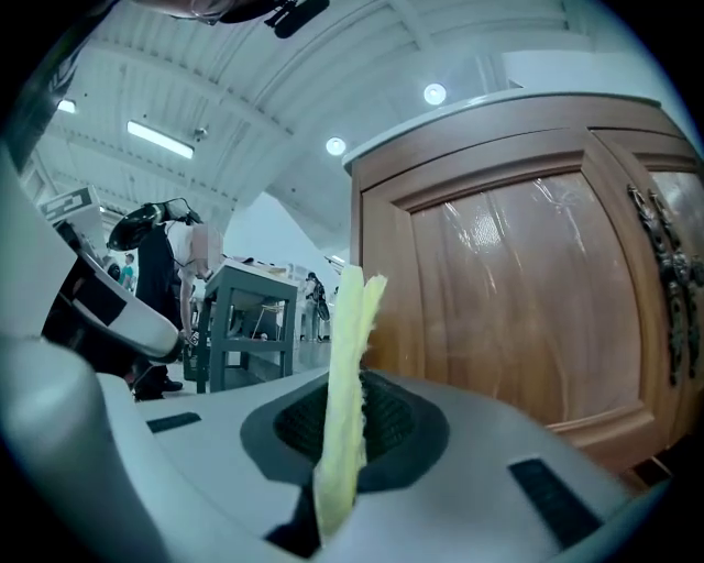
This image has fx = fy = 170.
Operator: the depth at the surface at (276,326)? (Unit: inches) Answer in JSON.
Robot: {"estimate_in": 92.0}
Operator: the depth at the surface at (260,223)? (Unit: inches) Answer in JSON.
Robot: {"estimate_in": 129.8}
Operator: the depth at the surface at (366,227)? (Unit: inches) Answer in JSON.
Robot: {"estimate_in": 6.5}
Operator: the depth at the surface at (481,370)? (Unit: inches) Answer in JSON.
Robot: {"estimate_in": 3.2}
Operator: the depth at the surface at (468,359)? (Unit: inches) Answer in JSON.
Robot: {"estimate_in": 3.5}
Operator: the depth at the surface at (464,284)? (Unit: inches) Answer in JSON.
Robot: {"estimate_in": 4.0}
